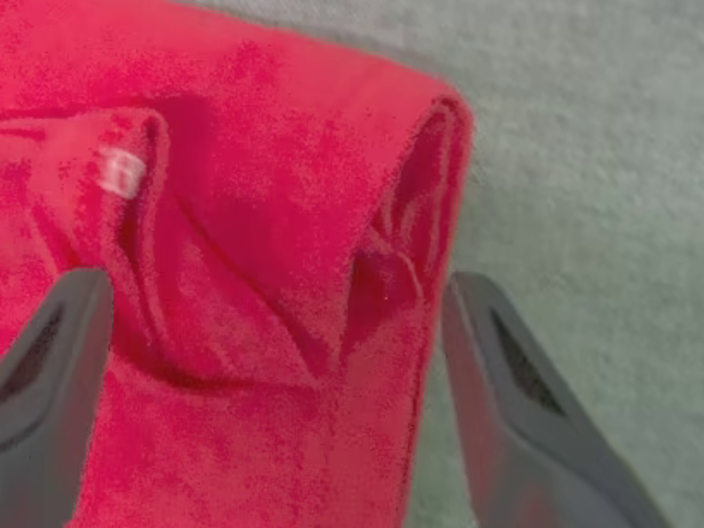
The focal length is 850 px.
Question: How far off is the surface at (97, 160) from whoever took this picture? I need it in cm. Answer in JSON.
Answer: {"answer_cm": 11.7}

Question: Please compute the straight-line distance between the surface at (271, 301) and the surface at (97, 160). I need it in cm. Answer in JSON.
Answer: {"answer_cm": 3.5}

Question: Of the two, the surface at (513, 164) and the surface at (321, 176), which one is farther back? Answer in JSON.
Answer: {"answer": "surface at (513, 164)"}

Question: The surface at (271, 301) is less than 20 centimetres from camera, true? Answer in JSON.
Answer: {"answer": true}

